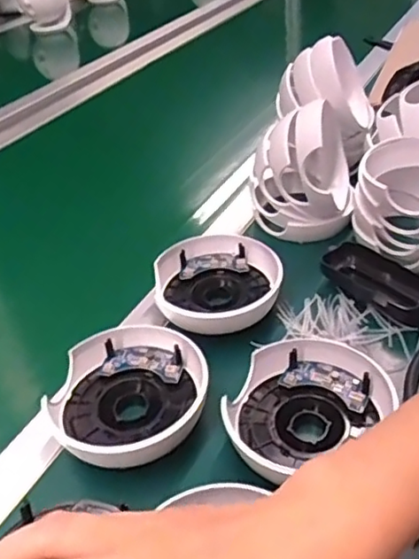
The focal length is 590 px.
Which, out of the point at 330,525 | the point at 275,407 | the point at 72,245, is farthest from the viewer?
the point at 72,245

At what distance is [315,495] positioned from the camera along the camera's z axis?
22.6cm

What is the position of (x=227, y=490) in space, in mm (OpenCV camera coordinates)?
(11, 125, 365)

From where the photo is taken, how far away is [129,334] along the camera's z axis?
0.488 meters

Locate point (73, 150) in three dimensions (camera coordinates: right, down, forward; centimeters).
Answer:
(-24.4, -23.2, 105.1)

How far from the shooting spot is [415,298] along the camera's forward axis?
1.752ft

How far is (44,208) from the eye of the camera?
1.021 meters

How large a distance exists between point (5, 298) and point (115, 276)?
0.666ft

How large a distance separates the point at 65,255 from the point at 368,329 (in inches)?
27.47

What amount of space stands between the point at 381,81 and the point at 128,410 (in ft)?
3.155

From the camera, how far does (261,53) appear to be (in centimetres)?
148.1

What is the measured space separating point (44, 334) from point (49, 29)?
0.835 meters

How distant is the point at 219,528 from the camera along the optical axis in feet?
0.710

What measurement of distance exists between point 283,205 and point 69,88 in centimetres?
64.9

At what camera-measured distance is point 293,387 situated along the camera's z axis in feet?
1.458

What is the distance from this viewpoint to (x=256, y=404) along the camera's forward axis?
444mm

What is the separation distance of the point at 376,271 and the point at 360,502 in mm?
359

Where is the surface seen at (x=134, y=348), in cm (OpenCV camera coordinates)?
(-6.1, 5.5, 48.8)

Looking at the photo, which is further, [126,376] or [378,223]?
[378,223]

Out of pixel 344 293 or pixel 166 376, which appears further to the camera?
pixel 344 293

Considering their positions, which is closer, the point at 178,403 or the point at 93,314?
the point at 178,403

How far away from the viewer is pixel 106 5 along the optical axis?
1.695 metres

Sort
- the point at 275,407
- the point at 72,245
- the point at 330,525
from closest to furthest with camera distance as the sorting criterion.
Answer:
the point at 330,525 → the point at 275,407 → the point at 72,245
